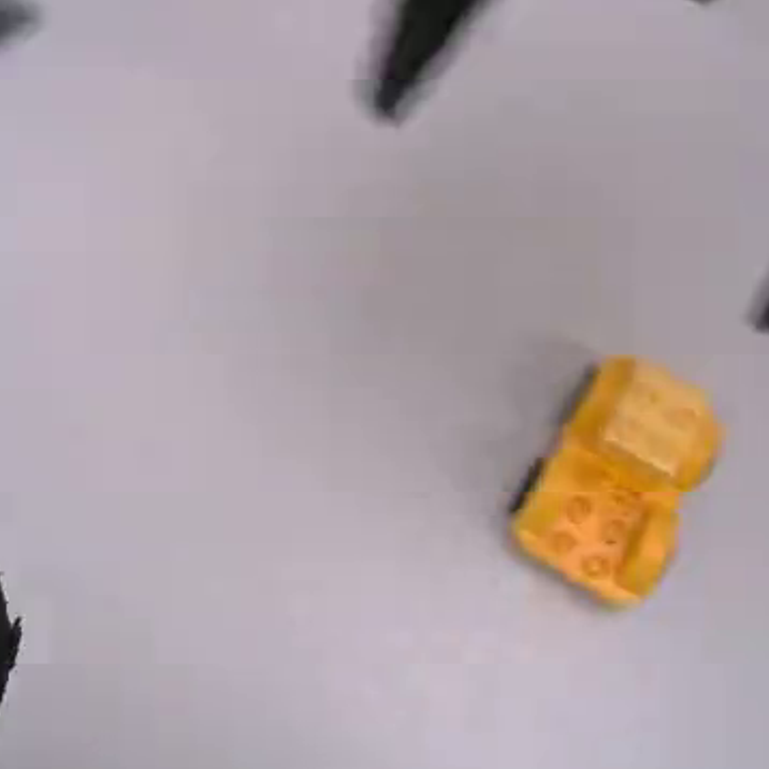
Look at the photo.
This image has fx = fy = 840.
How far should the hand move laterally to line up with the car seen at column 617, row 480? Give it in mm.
80 to the right

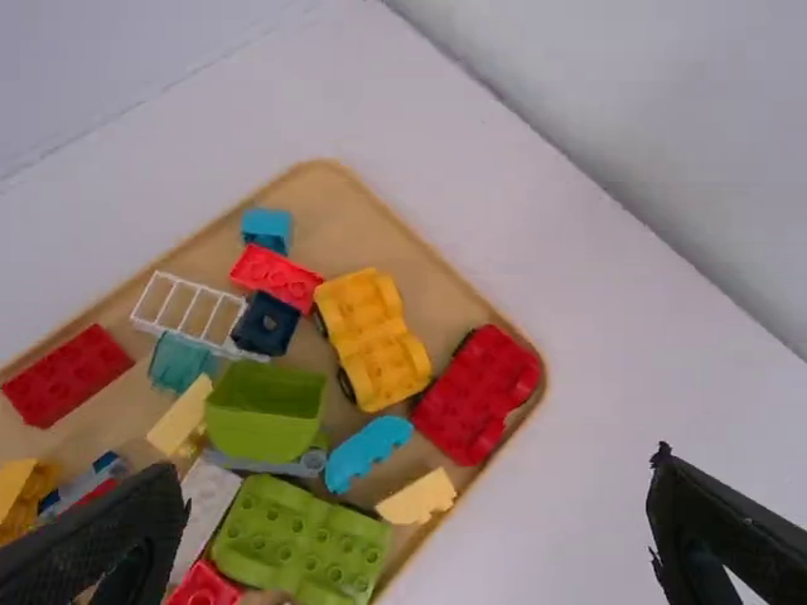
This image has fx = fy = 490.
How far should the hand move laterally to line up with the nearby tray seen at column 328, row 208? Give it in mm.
70 to the left

